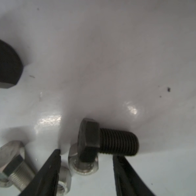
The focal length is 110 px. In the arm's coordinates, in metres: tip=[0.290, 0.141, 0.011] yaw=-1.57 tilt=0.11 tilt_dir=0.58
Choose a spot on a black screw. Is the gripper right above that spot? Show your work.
Black screw: at (109, 141)
Going straight down, the gripper lands at: (86, 156)
Error right in the picture ≈ 0.015 m
Error up in the picture ≈ 0.032 m
Picture right, in the arm's axes = (cos(yaw), sin(yaw)) = (cos(-1.57), sin(-1.57)) = (0.001, -1.000)
Picture up, in the arm's axes = (-sin(yaw), cos(yaw)) = (1.000, 0.001)
Move = error right * picture right + error up * picture up = 0.015 * (0.001, -1.000) + 0.032 * (1.000, 0.001) = (0.032, -0.015) m
Goal = tip + move = (0.290, 0.141) + (0.032, -0.015) = (0.322, 0.126) m
Distance to move = sqrt(0.032^2 + (-0.015)^2) = 0.035 m
Lined up (within 0.02 m)? 0.035 >= 0.02, so no
